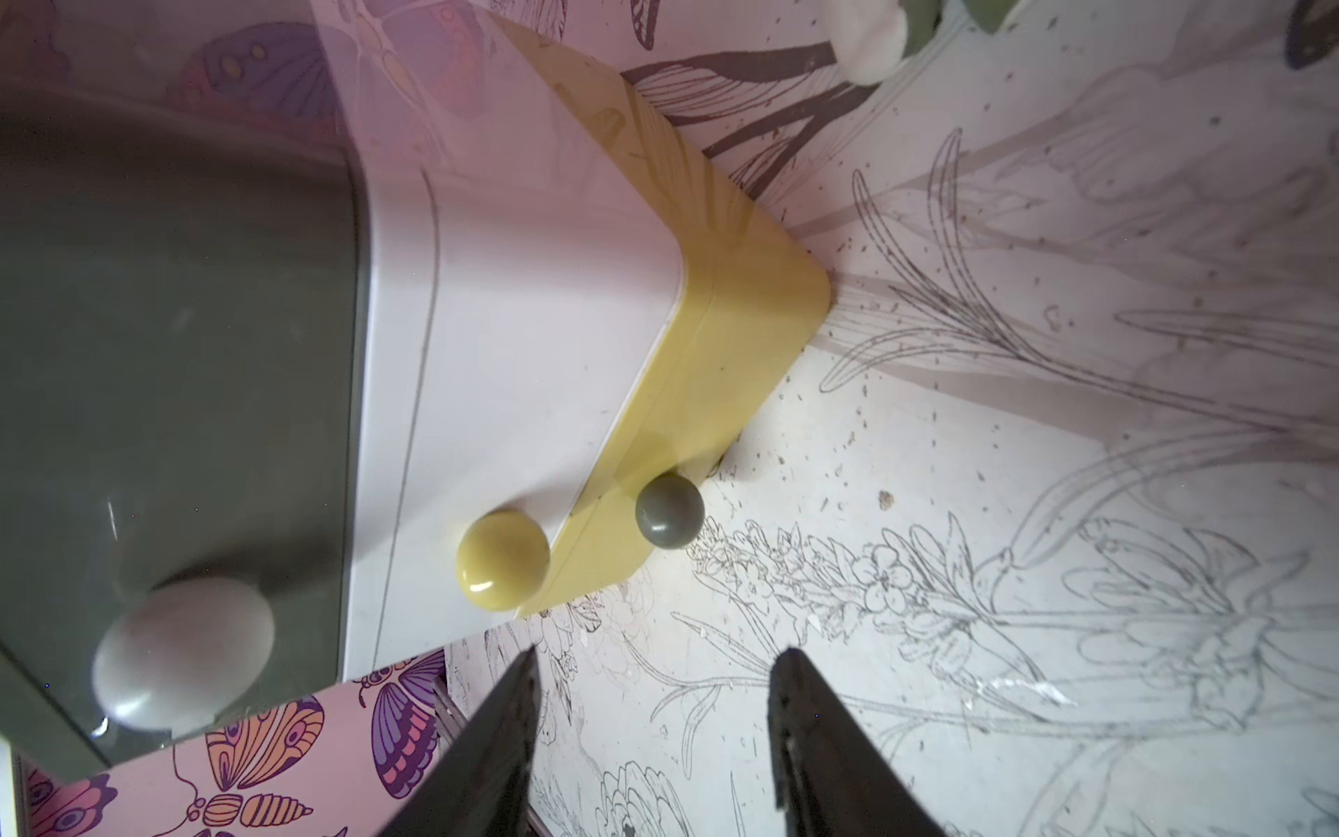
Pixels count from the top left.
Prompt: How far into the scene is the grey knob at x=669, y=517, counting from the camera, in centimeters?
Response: 18.3cm

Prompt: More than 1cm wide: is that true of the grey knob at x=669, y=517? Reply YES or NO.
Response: YES

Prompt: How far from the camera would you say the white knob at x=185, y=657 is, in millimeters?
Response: 97mm

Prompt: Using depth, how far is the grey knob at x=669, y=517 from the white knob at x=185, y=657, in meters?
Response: 0.134m

